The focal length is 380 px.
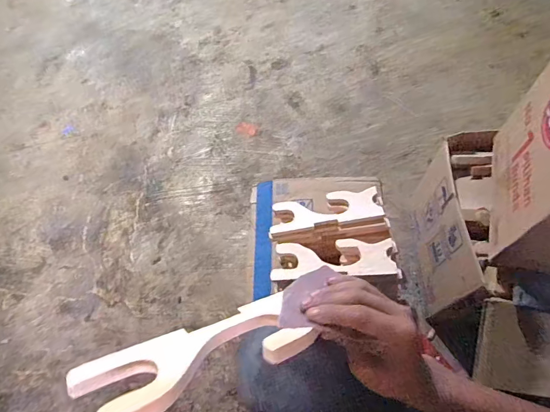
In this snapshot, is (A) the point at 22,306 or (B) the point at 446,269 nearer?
(B) the point at 446,269

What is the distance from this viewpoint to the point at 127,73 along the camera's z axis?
3.852ft

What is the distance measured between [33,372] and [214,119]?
729 millimetres

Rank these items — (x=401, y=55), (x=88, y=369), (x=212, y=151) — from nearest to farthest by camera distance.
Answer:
(x=88, y=369), (x=212, y=151), (x=401, y=55)

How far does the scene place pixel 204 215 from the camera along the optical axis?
0.939 meters

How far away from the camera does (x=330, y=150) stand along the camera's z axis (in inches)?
39.39

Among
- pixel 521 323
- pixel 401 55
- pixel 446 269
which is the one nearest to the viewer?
pixel 521 323

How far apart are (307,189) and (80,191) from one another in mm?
570

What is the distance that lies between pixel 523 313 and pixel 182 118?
0.919 metres

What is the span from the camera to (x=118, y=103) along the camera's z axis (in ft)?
3.688

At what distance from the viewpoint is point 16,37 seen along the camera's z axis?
1292 mm

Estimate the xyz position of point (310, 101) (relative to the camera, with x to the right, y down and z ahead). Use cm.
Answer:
(10.3, -29.7, 109.3)

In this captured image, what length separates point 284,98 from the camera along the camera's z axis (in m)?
1.104

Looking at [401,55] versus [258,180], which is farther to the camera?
[401,55]

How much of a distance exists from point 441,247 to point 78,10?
137.5cm

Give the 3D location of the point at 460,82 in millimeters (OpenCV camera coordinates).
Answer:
(527, -350, 1074)

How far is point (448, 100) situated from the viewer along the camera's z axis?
105.4 centimetres

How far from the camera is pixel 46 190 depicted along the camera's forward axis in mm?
1002

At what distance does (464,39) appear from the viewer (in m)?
1.194

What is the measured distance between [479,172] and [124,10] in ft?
4.035

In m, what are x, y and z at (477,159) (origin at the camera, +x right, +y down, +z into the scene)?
(0.353, -0.081, 0.656)

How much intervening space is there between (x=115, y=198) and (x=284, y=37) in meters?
0.716
